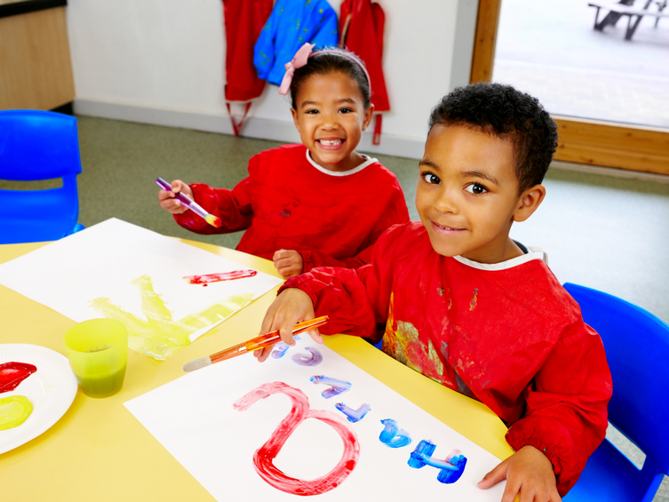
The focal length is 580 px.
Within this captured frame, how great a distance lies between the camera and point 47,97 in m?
3.52

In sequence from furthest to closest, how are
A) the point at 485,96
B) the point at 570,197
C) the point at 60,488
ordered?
the point at 570,197 > the point at 485,96 > the point at 60,488

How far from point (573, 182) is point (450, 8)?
3.61 ft

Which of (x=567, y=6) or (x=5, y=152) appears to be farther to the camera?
(x=567, y=6)

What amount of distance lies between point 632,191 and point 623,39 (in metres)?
0.79

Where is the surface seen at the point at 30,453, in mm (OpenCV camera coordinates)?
(-342, 228, 659)

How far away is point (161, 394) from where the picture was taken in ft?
2.45

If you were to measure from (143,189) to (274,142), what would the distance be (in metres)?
0.91

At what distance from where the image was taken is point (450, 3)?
290cm

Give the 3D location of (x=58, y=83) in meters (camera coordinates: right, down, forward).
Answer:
(-1.70, -1.03, 3.59)

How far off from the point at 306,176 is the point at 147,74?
8.54ft

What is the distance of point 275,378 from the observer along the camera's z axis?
0.79 m

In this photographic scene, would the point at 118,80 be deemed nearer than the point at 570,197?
No

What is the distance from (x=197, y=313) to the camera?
92 centimetres

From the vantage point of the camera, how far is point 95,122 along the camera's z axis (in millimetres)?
3678

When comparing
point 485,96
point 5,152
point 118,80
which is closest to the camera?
point 485,96

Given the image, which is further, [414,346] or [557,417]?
[414,346]

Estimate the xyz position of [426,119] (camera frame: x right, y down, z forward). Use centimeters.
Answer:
(51, -72, 317)

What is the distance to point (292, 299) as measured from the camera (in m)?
0.87

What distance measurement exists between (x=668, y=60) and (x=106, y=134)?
3.13 m

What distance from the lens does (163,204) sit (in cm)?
122

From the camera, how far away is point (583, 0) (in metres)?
2.92

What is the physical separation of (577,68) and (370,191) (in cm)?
231
